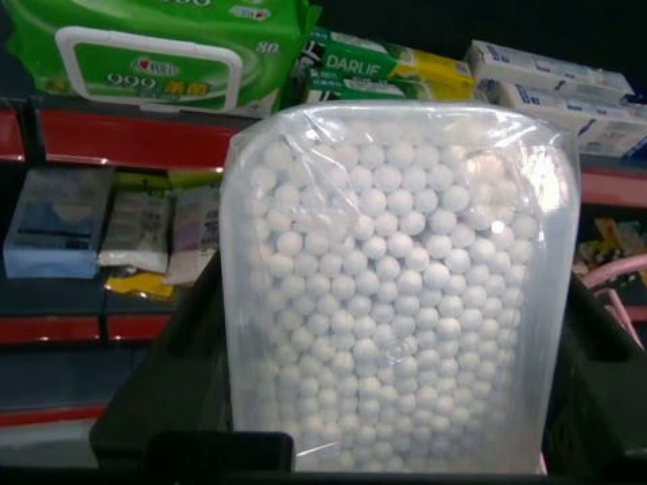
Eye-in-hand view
Of pixel (622, 26) and pixel (196, 37), the shallower in depth is pixel (196, 37).
The depth of pixel (31, 55) is 30 centimetres.
From the camera's viewpoint, the closer of pixel (227, 19) and pixel (592, 50) is pixel (227, 19).
distance from pixel (592, 50) to pixel (150, 113) is roughly 67 centimetres
The depth of pixel (159, 97) is 34 centimetres.
The distance of pixel (31, 55) from pixel (622, 26) is about 76 centimetres.
The distance from the camera to pixel (150, 113) is 36 centimetres.
